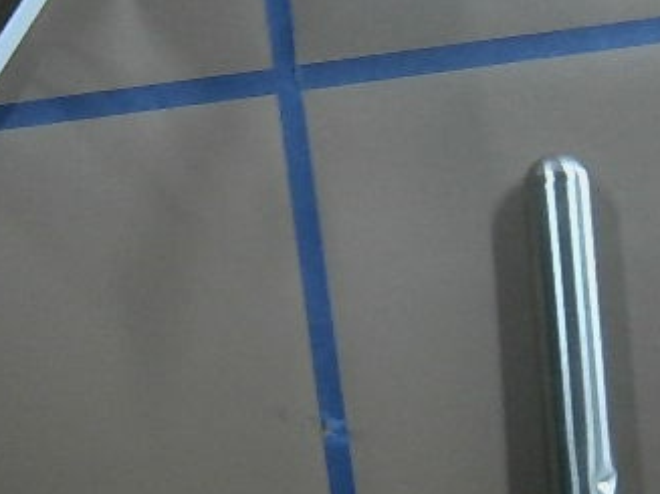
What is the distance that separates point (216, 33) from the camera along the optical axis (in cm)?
36.2

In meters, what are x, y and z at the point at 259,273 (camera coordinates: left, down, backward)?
(0.027, 0.010, -0.356)

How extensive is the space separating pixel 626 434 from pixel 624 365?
0.026 meters

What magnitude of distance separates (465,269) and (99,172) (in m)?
0.143

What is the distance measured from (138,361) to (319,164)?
0.102 meters

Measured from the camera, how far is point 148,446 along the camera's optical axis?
1.156 feet

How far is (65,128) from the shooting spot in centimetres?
36.1

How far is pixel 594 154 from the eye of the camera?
0.356m

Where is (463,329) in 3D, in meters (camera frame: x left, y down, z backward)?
(-0.050, 0.031, -0.353)

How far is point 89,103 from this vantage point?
361 mm

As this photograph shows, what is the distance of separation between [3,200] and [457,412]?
0.625 ft

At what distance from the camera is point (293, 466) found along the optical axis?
0.351 metres

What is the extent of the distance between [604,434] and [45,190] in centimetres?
22.8

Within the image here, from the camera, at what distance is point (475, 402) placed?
1.152ft

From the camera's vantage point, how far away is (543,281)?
34.5 centimetres

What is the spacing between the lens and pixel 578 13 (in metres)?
0.360

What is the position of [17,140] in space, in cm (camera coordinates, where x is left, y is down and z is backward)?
(11.9, -4.1, -36.1)

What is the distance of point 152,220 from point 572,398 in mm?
170
